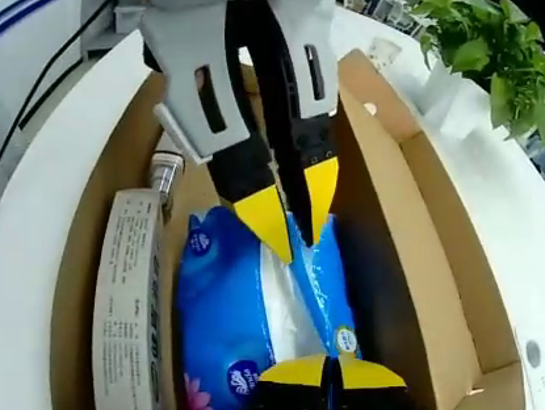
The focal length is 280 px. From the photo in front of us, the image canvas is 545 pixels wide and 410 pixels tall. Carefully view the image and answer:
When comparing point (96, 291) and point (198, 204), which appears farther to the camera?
point (198, 204)

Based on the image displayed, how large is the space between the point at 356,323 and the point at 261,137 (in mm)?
109

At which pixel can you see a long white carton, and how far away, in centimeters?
(125, 306), 10.6 centimeters

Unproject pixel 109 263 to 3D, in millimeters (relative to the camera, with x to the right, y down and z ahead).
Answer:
(-80, 26, 116)

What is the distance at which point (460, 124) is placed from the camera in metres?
0.43

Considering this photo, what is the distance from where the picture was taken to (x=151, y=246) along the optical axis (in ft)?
0.42

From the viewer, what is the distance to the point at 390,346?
0.11 m

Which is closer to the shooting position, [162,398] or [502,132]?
[162,398]

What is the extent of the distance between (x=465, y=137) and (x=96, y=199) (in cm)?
65.4

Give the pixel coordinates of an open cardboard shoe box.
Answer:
[424, 268]

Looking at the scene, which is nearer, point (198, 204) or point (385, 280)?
point (385, 280)

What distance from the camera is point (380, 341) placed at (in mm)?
121

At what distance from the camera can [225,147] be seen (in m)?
0.10

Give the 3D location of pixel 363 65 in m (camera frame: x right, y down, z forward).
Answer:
(0.085, -0.146, 0.248)

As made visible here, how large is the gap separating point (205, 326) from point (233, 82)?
0.363ft

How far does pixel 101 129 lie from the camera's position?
257mm

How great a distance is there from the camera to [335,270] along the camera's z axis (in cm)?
15.0

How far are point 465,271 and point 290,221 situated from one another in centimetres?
19.4

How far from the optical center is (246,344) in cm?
11.6

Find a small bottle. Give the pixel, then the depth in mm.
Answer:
(166,170), 208 mm

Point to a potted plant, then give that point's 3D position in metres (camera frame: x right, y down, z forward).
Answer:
[490,45], at (0.331, -0.277, 0.291)
